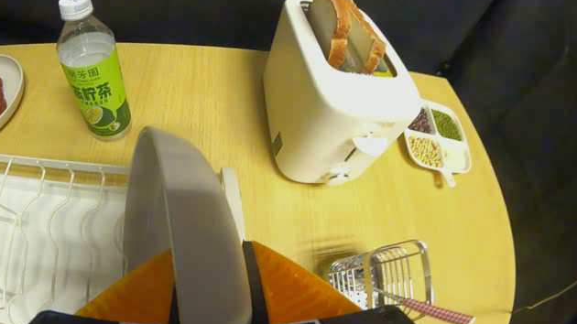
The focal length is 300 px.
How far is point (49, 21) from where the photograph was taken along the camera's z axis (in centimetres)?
36.1

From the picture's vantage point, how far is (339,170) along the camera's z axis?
1.134 feet

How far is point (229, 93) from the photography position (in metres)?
0.422

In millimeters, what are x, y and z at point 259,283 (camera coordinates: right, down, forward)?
(-8, 53, 106)

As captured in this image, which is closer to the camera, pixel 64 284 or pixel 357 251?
pixel 64 284

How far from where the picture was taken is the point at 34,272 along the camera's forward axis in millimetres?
213

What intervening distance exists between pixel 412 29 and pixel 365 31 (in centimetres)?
44.2

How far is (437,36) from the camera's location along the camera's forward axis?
25.55 inches

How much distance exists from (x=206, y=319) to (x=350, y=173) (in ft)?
0.991

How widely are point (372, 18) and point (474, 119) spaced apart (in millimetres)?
531

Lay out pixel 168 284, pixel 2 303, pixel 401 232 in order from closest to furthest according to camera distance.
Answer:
pixel 168 284 < pixel 2 303 < pixel 401 232

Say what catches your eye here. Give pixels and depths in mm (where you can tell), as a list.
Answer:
- grey plate (184, 226)
- cream toaster (326, 108): 260 mm

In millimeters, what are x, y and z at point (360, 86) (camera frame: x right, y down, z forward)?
(69, -77, 265)

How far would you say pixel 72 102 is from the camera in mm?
334

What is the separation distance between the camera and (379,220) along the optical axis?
38.7cm

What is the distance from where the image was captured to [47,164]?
8.73 inches

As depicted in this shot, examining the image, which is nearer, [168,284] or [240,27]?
[168,284]

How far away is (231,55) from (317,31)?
21.8 centimetres
